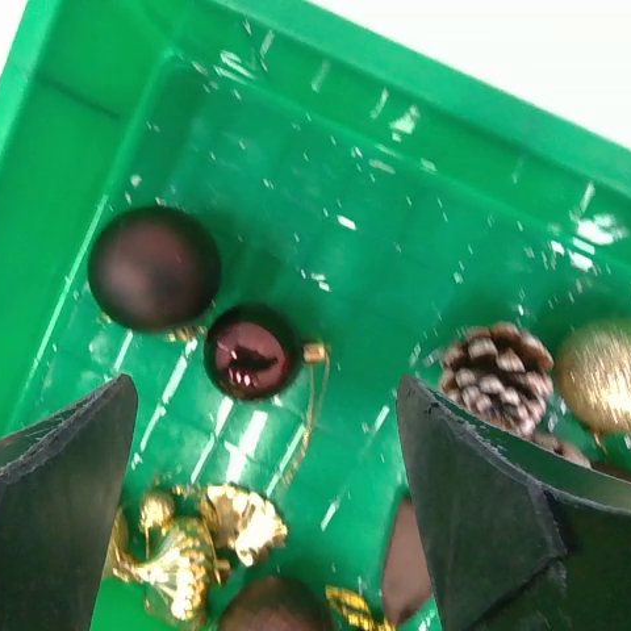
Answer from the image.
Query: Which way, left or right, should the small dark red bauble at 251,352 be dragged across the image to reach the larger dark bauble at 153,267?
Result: left
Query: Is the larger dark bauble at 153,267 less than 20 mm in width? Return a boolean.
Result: false
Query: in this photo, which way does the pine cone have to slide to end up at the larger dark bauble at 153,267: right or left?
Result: left
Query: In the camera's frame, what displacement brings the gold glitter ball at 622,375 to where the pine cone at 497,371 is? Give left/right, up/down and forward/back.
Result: 35 mm to the left / 0 mm up / 10 mm forward
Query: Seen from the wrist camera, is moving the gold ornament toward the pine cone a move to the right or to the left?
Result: right
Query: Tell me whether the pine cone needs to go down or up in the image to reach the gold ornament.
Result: down
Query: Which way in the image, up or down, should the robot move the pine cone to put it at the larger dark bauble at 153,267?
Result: up
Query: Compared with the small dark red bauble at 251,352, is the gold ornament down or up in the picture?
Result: down
